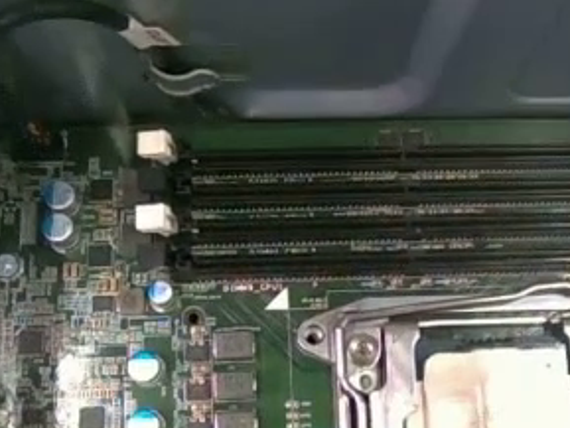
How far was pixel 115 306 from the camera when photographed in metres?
0.215

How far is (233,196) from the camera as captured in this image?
221mm

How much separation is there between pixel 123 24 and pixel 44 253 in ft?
0.232

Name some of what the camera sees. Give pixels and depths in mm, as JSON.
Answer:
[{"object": "cpu", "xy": [505, 427], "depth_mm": 199}]

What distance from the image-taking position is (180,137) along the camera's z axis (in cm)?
22.9

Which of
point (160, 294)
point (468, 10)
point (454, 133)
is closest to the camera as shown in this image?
point (468, 10)

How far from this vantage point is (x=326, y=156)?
22.7cm

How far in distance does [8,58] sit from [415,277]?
4.70 inches

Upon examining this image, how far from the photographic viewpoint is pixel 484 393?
20.2cm

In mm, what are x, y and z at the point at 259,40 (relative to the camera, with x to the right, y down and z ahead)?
(-6, -43, 200)

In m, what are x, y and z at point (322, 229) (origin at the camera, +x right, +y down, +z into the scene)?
(0.011, 0.005, 0.221)

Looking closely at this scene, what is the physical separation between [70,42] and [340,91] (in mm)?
77

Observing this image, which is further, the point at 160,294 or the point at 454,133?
the point at 454,133

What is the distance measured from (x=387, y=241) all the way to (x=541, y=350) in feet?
0.169

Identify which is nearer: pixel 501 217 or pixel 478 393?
pixel 478 393

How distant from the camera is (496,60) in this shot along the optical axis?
0.680 feet

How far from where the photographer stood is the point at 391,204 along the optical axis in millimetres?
224

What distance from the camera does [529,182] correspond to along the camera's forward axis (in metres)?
0.226
